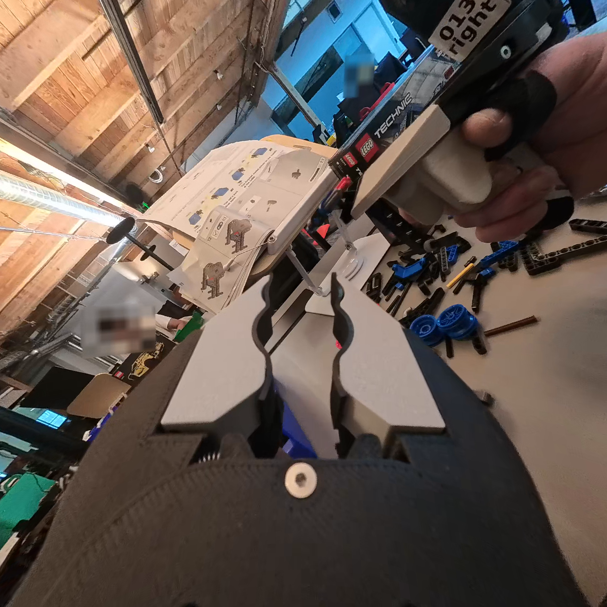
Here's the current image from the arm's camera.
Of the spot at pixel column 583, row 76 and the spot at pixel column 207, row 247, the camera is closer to the spot at pixel column 583, row 76.
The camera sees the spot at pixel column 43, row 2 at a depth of 230.6 cm.
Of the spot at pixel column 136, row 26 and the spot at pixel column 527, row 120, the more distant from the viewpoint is the spot at pixel column 136, row 26.
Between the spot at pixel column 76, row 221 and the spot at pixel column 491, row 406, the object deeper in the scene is the spot at pixel column 76, row 221.
